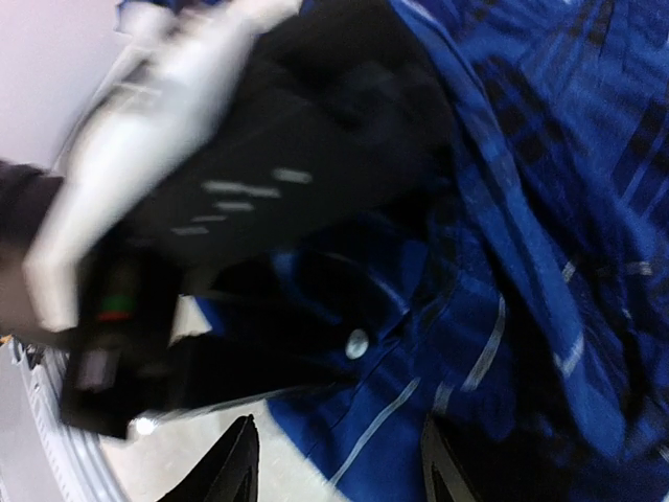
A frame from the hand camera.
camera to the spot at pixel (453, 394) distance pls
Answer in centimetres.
10.6
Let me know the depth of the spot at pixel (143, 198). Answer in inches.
1.7
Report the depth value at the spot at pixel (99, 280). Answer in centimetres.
7.3
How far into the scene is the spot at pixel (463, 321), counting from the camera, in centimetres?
10.3
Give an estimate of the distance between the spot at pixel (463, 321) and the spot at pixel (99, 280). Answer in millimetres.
102
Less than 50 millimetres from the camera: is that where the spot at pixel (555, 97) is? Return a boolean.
False
